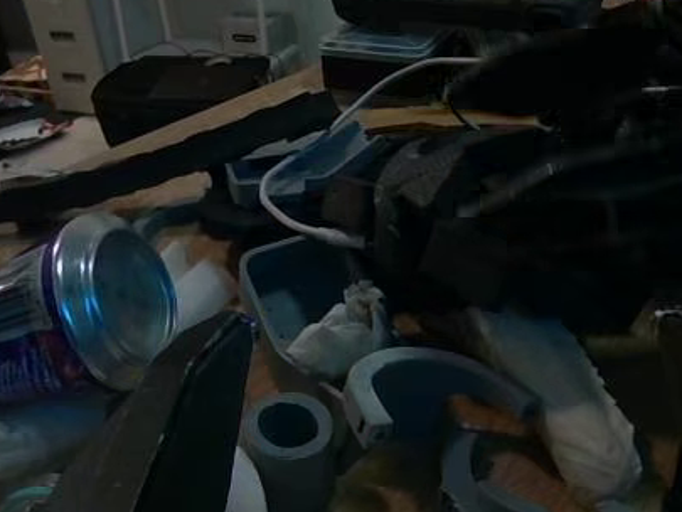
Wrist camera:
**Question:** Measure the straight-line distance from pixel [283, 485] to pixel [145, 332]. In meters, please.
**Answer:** ~0.069 meters.

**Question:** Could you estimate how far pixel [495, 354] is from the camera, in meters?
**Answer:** ~0.232 meters.

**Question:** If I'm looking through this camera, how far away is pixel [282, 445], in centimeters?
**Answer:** ~22.9 centimeters.

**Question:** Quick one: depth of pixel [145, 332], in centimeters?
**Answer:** ~23.5 centimeters.

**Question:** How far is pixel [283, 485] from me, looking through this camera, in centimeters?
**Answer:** ~21.2 centimeters.

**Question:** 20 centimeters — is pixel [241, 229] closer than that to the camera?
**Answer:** No.

